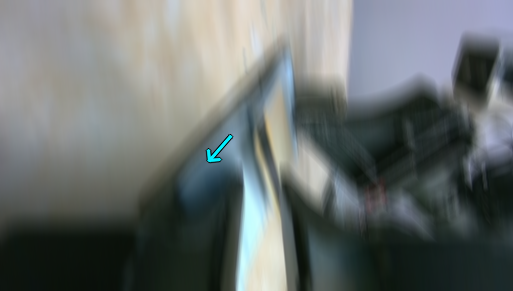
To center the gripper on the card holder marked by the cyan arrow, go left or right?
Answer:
left
